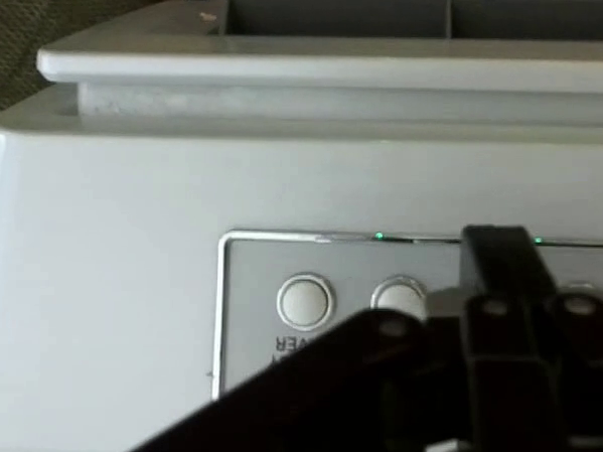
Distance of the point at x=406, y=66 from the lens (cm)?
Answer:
Approximately 20.1 centimetres.
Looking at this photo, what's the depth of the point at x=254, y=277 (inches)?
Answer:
Approximately 8.2 inches.
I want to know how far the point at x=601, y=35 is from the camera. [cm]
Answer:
Approximately 24.1 centimetres.
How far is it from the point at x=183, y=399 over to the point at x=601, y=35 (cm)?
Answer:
Approximately 17.8 centimetres.
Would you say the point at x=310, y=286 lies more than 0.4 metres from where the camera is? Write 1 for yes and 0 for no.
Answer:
0
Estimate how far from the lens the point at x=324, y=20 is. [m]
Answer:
Approximately 0.260 metres.
